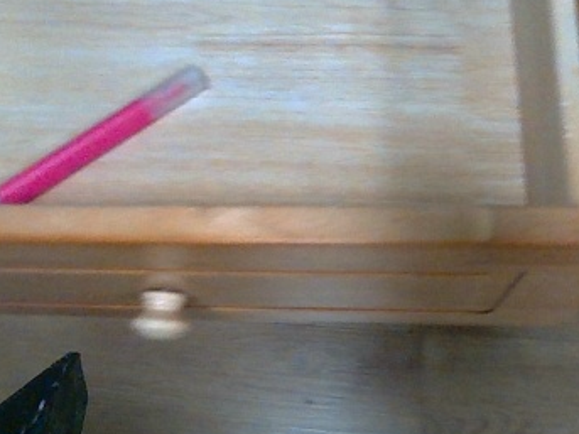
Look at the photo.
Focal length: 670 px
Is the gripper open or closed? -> I can't tell, because only one dark tip shows at the lower left edge.
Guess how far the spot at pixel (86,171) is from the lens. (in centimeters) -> 36.6 cm
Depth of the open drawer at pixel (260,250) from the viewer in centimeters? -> 23.9 cm
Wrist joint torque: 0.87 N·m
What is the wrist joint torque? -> The wrist joint torque is 0.87 N·m.
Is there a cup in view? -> No, there isn't.
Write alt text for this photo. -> A blurry view from above of a wooden drawer with a bright pink pen-like object lying inside.
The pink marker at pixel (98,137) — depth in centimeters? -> 36.0 cm
